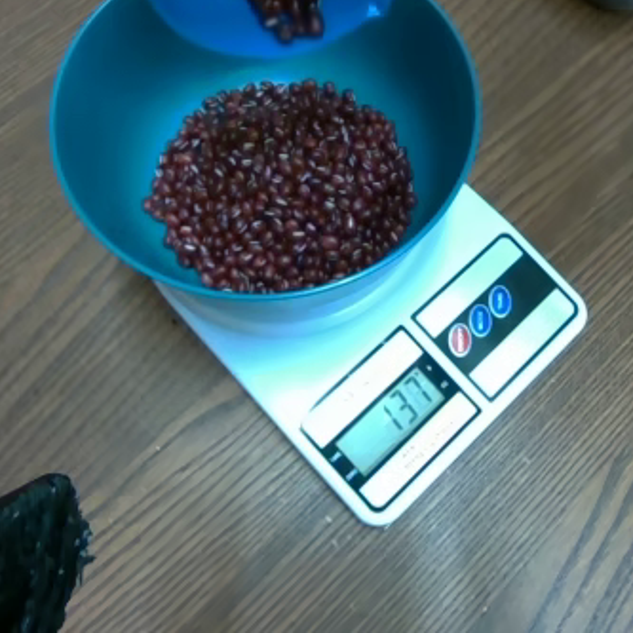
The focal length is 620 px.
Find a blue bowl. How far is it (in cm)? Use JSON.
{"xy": [137, 80], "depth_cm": 27.7}
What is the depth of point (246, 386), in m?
0.288
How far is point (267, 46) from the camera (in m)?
0.217
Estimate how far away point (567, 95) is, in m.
0.373
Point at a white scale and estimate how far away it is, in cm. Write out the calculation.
Pixel: (381, 379)
Endpoints: (266, 413), (485, 202)
Apparent size = √((485 - 266)² + (413 - 202)²) = 304 px
Real size ≈ 15.2 cm
Depth = focal length × real size / apparent size = 620 × 15.2 / 304 = 31.0 cm
